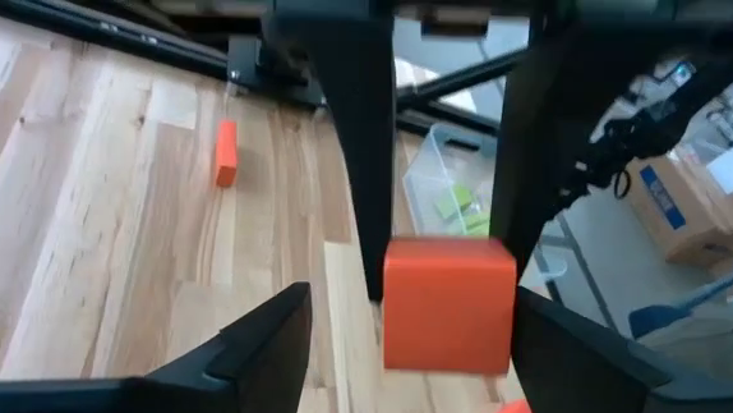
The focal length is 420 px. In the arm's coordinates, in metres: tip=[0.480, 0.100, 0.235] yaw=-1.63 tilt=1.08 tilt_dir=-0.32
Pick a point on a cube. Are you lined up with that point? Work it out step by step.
Cube: at (450, 301)
Where the gripper would land if lowered straight down: (420, 305)
Gap right in the image ~ 0.000 m
Gap up in the image ~ -0.005 m
Image right, in the arm's axes = (cos(yaw), sin(yaw)) = (cos(-1.63), sin(-1.63)) = (-0.059, -0.998)
Image up, in the arm's axes = (-sin(yaw), cos(yaw)) = (0.998, -0.059)
Move = gap right * image right + gap up * image up = 0.000 * (-0.059, -0.998) + (-0.005) * (0.998, -0.059) = (-0.005, 0.000) m
Goal = tip + move = (0.480, 0.100) + (-0.005, 0.000) = (0.475, 0.100) m
Distance to move = sqrt((-0.005)**2 + 0.000**2) = 0.005 m
Lined up (within 0.02 m)? 0.005 < 0.02, so yes
